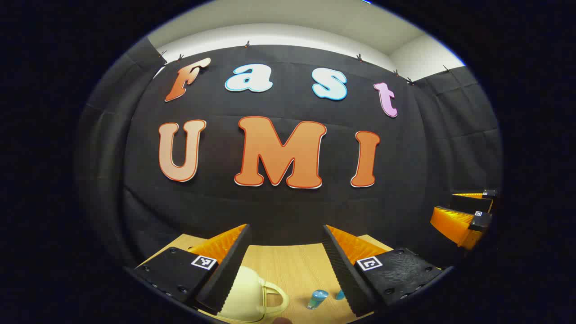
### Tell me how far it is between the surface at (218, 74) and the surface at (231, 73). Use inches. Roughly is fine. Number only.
3

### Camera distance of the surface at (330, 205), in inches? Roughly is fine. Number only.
26

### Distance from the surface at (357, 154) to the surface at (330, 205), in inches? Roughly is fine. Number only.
13

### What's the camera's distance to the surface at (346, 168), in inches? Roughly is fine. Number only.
26

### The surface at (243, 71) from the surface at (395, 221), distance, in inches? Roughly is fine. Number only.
56

